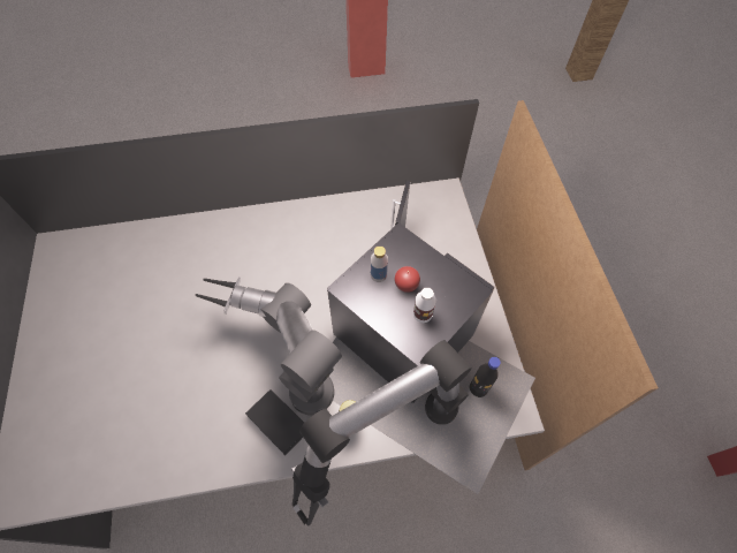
### Work out whether pixel (308,346) or the bottle at (485,378) is the more distant one.
the bottle at (485,378)

### Pixel (282,527) is less than 4 m from camera, true?
yes

### Between pixel (533,441) and pixel (390,371), which is at greater depth?
pixel (533,441)

### please estimate depth for the box at (276,422)
1.53 m

### How far away does pixel (276,402) sit from the point where this was shot?
1.56 m

### Any idea how far the box at (276,422) is from the bottle at (485,378)?
0.63 m

### Under 0.91 m from the camera, pixel (276,414)?
no

### what is distance of pixel (17,242) to the camera
1.77 m

